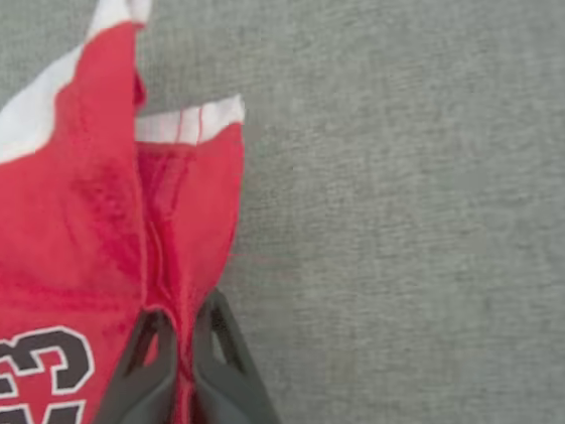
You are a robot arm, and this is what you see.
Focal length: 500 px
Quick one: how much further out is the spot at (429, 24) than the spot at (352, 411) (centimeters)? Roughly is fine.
3
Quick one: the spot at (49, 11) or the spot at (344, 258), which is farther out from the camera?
spot at (49, 11)
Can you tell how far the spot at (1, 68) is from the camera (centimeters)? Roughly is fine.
15
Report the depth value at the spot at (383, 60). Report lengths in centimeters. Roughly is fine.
15
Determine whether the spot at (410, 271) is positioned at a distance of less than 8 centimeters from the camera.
nope
